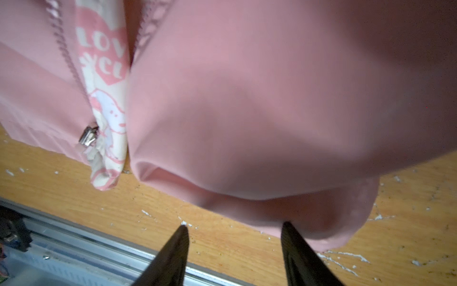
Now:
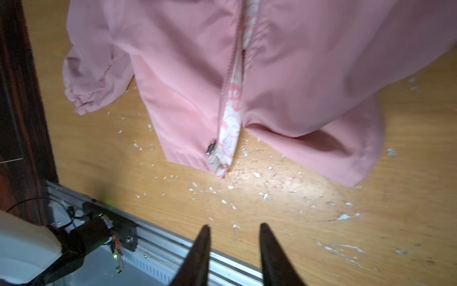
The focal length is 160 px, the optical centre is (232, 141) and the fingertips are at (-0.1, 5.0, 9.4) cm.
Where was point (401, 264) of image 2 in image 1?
[411, 275]
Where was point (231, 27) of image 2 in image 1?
out of view
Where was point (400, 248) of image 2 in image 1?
[419, 259]
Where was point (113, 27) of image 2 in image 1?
out of view
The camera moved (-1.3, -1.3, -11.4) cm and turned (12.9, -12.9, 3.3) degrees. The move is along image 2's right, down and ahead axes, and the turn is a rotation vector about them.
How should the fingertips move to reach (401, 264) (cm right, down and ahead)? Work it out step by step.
In image 1: (411, 275)
Lens distortion: small
Without the rotation = (411, 275) rotated by (-12.9, 12.9, -3.3) degrees = (646, 430)
Shift in x = 646 - 401 = 245 px
Pixels from centre = 646 - 232 = 414 px
Depth = (focal length × move right - pixels from centre × move ahead) / shift = (160 × (-1.3) - 414 × (-11.4)) / 245 = (-208 - (-4719.6)) / 245 = 4511.6 / 245 = 18.4 cm
Right of the camera ≈ 19.4 cm
Down from the camera ≈ 13.3 cm
Offset = (right, down, depth) - fingertips = (19.4, 13.3, 18.4) - (-0.1, 5.0, 9.4) = (19.5, 8.3, 9.0) cm
Between the fingers? no
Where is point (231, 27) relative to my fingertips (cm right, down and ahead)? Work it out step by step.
In image 1: out of view, so can't triangulate
Estimated depth ≈ 19.1 cm
Right of the camera ≈ -0.2 cm
Down from the camera ≈ -12.8 cm
Offset = (right, down, depth) - fingertips = (-0.2, -12.8, 19.1) - (-0.1, 5.0, 9.4) = (-0.1, -17.8, 9.7) cm
Between the fingers? no
